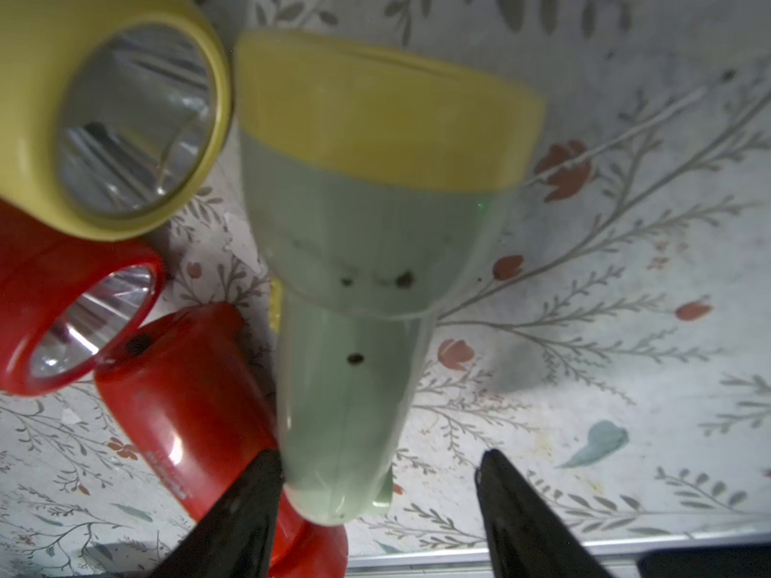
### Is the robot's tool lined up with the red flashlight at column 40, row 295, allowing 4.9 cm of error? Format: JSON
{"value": false}

